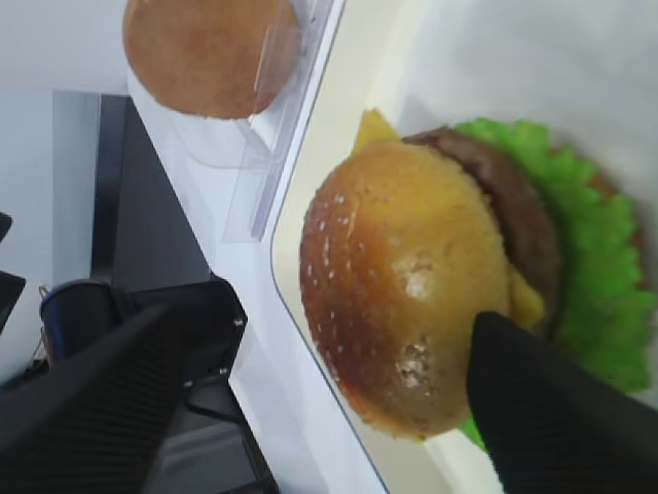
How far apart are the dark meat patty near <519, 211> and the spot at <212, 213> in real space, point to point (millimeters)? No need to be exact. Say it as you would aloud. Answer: three hundred sixty-four millimetres
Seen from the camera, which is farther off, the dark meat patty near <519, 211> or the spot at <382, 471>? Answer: the spot at <382, 471>
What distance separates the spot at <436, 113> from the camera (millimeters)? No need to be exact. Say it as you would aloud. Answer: two hundred sixteen millimetres
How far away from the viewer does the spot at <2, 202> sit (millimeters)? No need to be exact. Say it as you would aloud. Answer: one thousand three hundred forty-three millimetres
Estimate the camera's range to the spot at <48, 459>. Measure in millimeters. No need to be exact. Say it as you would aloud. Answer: sixty-six millimetres
